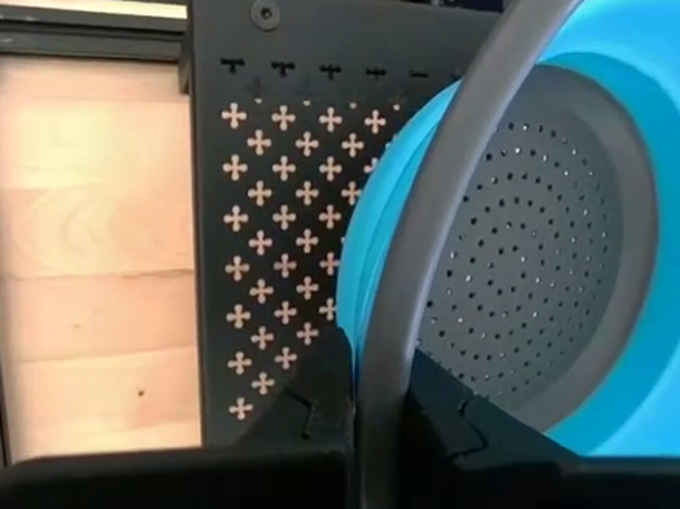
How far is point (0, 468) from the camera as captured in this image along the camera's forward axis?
26.7cm

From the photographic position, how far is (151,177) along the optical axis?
0.275 m

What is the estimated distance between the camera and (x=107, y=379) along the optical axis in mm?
286

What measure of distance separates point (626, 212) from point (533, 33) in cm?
12.0

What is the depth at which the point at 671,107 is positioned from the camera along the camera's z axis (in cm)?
15.2

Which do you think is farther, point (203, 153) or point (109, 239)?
point (109, 239)

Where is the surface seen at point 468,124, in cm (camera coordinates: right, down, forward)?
(1.8, -1.9, 7.3)

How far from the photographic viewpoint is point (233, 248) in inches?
6.14

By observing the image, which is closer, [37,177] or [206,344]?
[206,344]

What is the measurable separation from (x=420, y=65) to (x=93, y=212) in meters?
0.196

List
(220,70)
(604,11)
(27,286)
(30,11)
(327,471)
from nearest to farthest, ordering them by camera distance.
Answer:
(327,471), (604,11), (220,70), (30,11), (27,286)

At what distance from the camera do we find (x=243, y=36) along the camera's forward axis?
147 mm

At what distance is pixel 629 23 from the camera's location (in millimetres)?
130

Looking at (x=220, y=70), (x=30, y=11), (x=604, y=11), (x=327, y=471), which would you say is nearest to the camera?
(x=327, y=471)

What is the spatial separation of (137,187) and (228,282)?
0.148 m

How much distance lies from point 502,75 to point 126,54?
24.4 centimetres

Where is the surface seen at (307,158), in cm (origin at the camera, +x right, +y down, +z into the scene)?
(-1.0, -3.0, 15.8)

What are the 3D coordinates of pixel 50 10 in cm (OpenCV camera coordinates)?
(-14.5, -12.2, 24.3)

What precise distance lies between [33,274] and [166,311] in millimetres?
74

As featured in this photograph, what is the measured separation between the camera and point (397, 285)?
75mm

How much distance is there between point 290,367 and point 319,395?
9.7cm

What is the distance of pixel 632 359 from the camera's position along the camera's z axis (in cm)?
17.5
